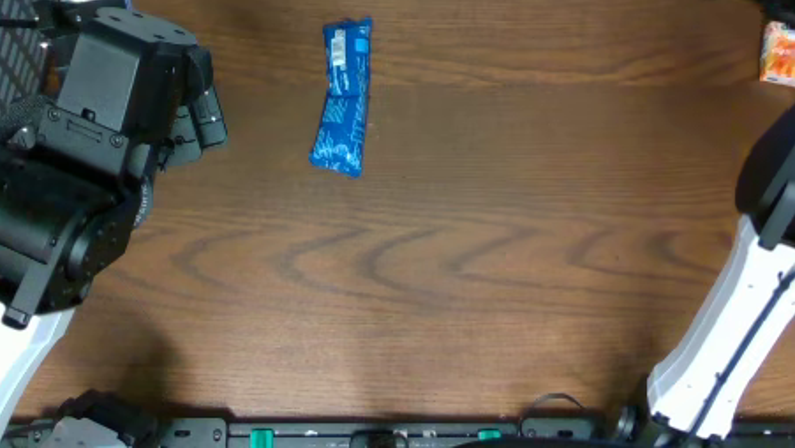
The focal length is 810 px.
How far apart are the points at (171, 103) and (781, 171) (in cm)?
41.4
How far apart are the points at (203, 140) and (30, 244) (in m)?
0.22
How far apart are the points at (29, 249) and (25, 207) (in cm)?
2.0
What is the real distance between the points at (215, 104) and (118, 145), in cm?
15.8
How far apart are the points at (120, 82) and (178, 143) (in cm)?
15.0
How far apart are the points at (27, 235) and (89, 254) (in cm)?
3.0
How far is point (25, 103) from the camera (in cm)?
55.7
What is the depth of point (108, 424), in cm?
67.7
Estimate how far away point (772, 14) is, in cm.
82.2
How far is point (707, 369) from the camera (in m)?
0.65
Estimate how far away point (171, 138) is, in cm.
55.8
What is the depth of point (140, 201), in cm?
43.0
